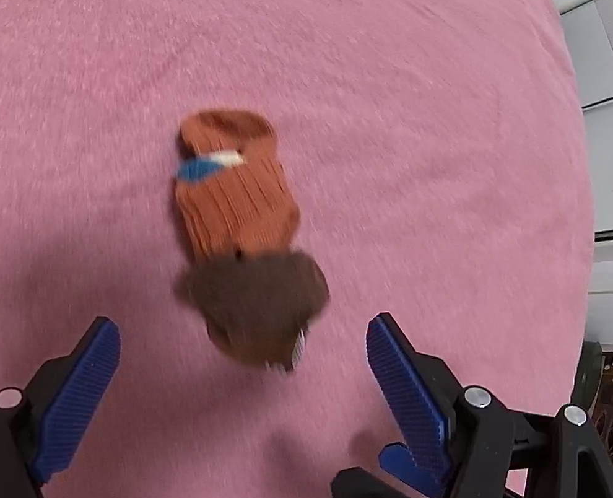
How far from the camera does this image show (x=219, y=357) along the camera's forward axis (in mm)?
175

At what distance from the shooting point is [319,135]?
0.211 m

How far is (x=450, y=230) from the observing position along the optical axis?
0.263 meters

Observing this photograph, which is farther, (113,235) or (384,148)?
(384,148)

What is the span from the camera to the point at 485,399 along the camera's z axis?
3.20 inches

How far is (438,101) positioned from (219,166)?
7.84 inches

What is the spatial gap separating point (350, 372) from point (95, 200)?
16.4 cm

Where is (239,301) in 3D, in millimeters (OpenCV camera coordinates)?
(-24, 19, 138)

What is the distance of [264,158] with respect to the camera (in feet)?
0.534

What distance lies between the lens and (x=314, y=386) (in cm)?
20.0

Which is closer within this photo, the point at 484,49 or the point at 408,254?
the point at 408,254

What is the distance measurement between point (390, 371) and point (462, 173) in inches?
8.60

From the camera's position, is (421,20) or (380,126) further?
(421,20)

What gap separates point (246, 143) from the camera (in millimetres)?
170

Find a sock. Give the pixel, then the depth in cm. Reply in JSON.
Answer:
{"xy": [242, 236], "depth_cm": 14.2}

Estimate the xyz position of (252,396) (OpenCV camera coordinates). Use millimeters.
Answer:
(-25, 75, 182)

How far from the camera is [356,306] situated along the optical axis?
0.710ft

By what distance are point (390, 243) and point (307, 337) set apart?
0.079 m

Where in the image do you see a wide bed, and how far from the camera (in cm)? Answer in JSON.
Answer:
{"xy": [56, 56], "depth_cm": 13.9}
